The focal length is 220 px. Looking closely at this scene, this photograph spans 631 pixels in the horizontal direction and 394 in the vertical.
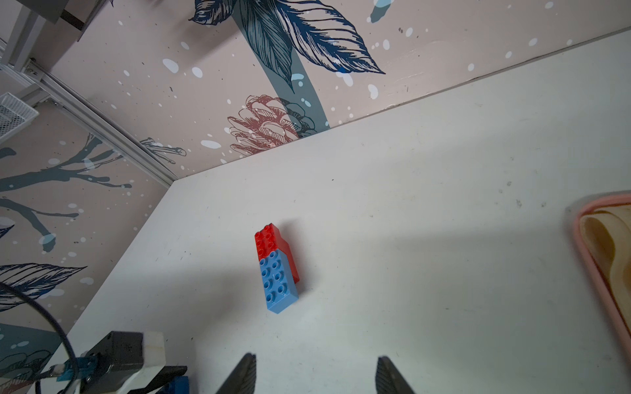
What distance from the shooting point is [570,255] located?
0.18 m

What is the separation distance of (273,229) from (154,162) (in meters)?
0.67

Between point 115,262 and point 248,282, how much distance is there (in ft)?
1.93

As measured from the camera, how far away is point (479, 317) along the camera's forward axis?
188mm

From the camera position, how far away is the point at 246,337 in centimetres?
28.2

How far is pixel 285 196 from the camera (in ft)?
1.35

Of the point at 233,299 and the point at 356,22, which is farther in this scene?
the point at 356,22

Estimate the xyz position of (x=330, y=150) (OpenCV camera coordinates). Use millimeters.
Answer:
(26, -81, 429)

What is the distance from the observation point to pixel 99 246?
625 mm

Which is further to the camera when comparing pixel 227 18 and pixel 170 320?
pixel 227 18

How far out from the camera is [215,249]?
1.388ft

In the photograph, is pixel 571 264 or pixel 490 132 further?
pixel 490 132

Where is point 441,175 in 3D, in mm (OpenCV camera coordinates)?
(160, -23, 282)

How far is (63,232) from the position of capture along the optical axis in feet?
1.87

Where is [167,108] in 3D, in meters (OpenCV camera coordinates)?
(-0.399, -0.217, 0.589)

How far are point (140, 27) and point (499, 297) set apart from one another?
70.5 cm

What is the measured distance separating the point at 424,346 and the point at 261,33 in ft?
1.67

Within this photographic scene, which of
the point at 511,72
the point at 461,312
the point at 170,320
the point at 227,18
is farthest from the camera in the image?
the point at 227,18

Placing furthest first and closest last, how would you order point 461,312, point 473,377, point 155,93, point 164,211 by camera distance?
point 164,211
point 155,93
point 461,312
point 473,377

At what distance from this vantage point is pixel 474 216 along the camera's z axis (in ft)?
0.78

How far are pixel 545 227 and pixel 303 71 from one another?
433 millimetres

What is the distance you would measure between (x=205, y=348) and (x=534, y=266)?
15.10 inches

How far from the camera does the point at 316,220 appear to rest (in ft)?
1.12
